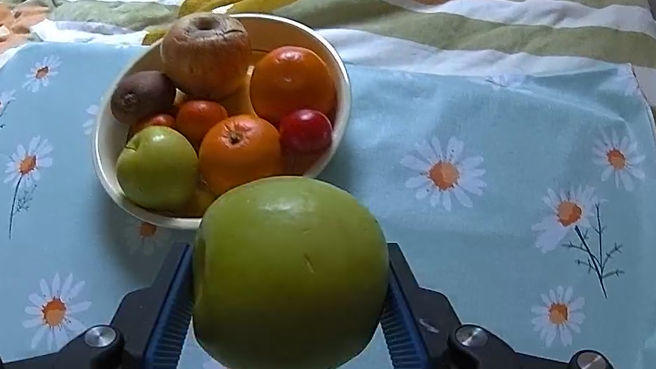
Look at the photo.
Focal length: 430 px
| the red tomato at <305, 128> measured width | 3 cm |
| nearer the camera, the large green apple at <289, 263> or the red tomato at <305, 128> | The large green apple |
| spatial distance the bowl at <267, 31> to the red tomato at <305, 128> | 13 cm |
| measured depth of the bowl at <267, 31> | 36 cm |
